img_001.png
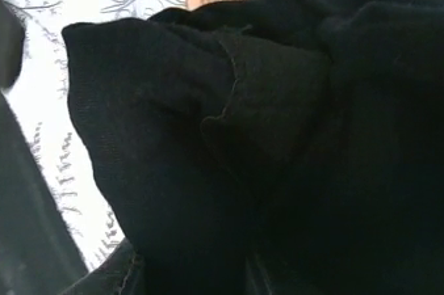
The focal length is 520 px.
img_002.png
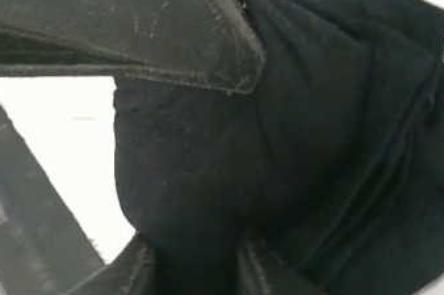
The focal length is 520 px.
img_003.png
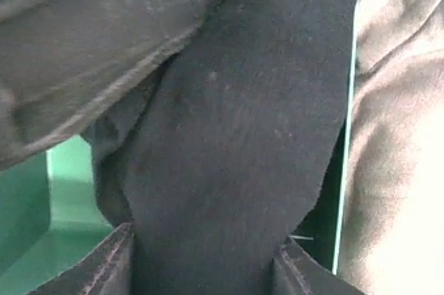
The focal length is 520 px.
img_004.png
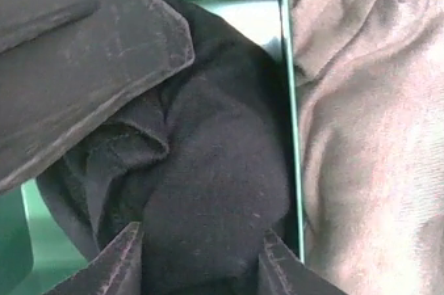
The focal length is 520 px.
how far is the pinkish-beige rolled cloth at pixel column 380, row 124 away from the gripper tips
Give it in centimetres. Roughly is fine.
roughly 6 cm
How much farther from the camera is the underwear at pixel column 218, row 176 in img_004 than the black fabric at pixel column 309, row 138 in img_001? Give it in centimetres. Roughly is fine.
3 cm
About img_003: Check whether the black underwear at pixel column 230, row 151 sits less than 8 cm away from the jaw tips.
yes
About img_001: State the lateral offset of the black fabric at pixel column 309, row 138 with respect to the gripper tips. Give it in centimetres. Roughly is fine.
2 cm to the right
